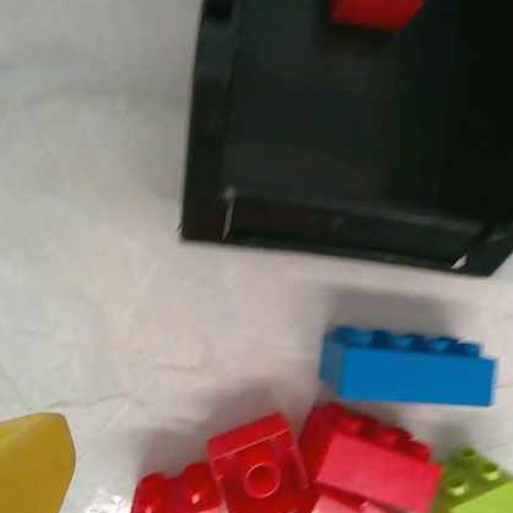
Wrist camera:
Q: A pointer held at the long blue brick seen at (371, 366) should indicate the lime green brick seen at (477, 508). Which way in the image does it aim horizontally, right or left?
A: right
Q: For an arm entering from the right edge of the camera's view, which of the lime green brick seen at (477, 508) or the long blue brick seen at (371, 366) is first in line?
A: the lime green brick
